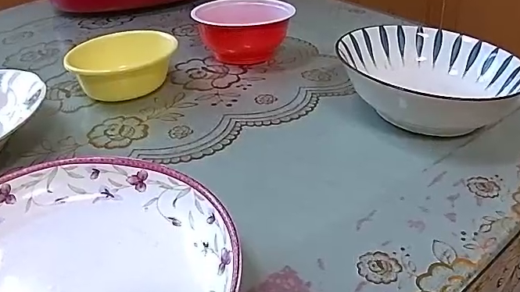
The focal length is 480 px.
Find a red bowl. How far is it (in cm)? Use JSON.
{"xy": [243, 28], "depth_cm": 48.3}
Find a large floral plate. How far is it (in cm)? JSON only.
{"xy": [66, 288], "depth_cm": 24.4}
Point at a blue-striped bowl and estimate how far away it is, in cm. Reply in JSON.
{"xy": [433, 77], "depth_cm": 47.6}
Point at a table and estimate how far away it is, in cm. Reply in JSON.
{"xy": [367, 194], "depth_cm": 33.4}
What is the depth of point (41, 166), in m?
0.30
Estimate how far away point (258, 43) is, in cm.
50.3
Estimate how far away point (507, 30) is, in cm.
121.9
